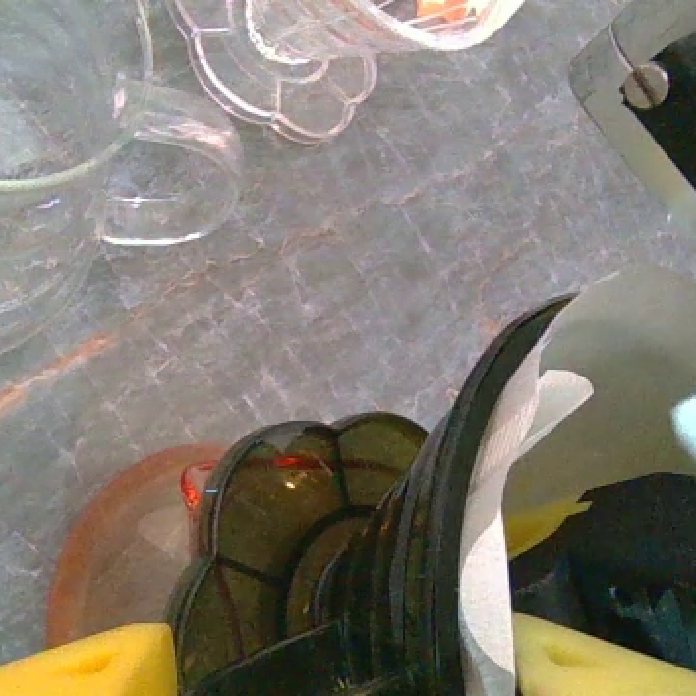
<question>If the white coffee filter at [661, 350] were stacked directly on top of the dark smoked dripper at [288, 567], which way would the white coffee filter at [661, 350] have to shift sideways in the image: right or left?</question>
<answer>left</answer>
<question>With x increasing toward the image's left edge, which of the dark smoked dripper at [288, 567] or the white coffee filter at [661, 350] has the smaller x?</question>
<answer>the white coffee filter</answer>
